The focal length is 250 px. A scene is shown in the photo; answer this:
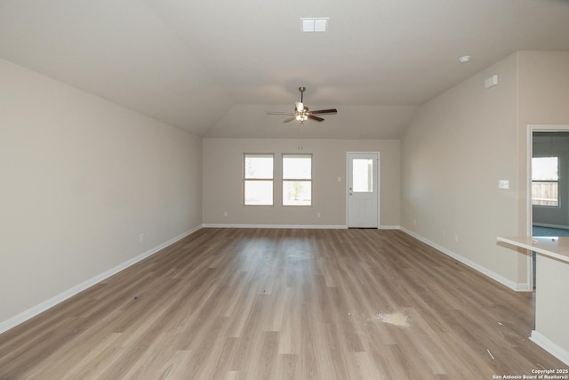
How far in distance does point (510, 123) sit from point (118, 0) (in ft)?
14.7

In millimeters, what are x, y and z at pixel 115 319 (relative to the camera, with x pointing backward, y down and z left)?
(-2438, 1249, 1641)

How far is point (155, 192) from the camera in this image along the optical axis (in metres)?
4.71

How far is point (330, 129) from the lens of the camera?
6.58 meters

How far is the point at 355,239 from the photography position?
227 inches

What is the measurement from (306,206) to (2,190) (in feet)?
19.1

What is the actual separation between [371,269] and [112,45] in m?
4.30

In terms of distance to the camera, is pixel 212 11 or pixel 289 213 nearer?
pixel 212 11

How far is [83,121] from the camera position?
310 centimetres

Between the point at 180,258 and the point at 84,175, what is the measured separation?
6.35 ft

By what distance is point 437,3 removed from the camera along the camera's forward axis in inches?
90.4

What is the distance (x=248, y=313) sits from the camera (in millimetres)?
2547

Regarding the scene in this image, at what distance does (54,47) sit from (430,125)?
5880 mm

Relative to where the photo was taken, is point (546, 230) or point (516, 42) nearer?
point (516, 42)

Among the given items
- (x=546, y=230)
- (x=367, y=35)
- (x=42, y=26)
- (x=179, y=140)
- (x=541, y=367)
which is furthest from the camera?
(x=546, y=230)

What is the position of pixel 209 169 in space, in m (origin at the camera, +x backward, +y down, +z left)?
(-7.16, -0.58, 2.14)

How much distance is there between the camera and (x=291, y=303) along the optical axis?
9.09 ft

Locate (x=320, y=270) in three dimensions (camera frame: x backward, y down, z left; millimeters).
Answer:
(-3791, 1206, -543)

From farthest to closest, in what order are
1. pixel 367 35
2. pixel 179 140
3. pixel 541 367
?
pixel 179 140 > pixel 367 35 > pixel 541 367

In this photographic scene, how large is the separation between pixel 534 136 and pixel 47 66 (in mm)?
10516

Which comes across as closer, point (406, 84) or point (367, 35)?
point (367, 35)

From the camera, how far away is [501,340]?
82.9 inches

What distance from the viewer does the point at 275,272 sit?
3693 millimetres
